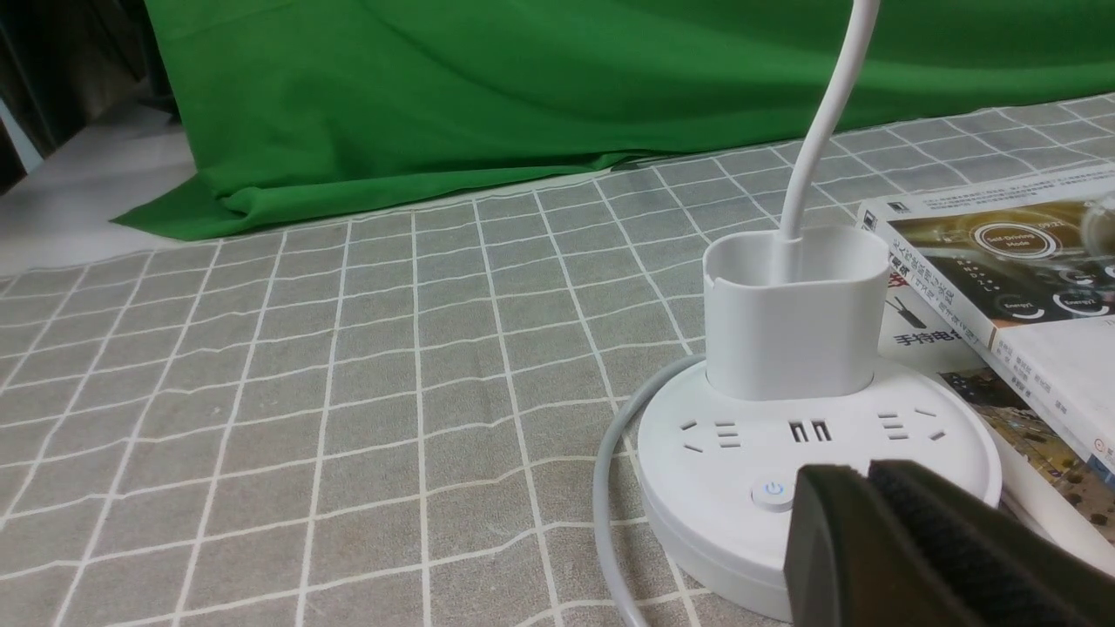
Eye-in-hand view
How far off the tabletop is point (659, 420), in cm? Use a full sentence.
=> Point (659, 420) is 2.6 centimeters above the tabletop.
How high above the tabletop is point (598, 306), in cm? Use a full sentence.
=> Point (598, 306) is 0.0 centimeters above the tabletop.
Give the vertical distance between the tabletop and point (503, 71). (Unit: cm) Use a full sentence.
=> Point (503, 71) is 8.1 centimeters above the tabletop.
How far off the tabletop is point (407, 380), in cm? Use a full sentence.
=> Measured up from the tabletop, point (407, 380) is at 0.0 centimeters.
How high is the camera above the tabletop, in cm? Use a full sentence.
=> The lens's height over the tabletop is 23.8 centimeters.
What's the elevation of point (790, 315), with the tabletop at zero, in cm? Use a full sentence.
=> Measured up from the tabletop, point (790, 315) is at 6.8 centimeters.
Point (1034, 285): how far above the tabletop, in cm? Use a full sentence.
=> Point (1034, 285) is 3.4 centimeters above the tabletop.
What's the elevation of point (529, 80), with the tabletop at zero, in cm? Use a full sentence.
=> Measured up from the tabletop, point (529, 80) is at 7.2 centimeters.
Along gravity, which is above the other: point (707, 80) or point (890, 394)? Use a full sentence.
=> The one that's higher is point (707, 80).
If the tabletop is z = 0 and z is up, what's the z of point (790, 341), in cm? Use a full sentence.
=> Point (790, 341) is 5.6 centimeters above the tabletop.
